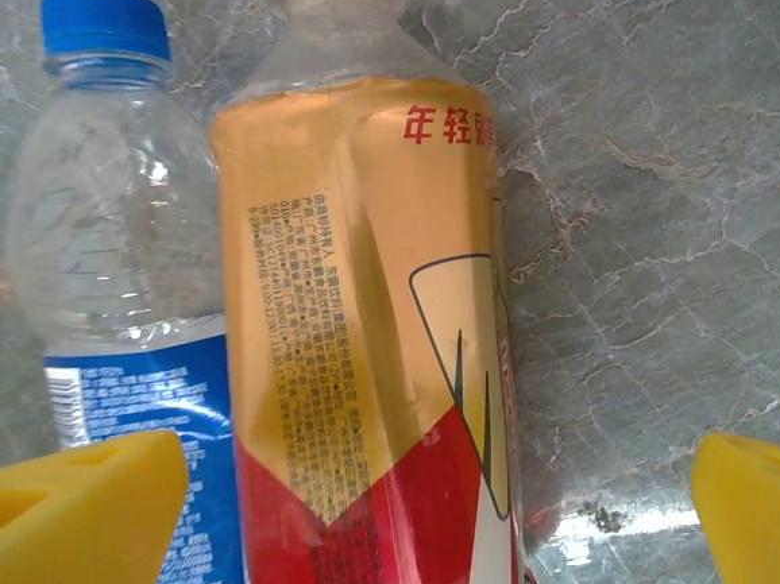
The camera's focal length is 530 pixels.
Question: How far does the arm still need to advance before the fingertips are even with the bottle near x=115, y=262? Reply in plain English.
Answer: In the gripper's forward direction, the gap from the tips to the bottle near x=115, y=262 measures 48 mm.

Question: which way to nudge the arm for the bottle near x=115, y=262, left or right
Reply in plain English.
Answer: The bottle near x=115, y=262 is positioned to the gripper's left.

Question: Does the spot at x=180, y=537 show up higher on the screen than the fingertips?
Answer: No.

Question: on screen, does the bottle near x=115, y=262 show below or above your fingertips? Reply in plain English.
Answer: In the image, the bottle near x=115, y=262 is above the fingertips.

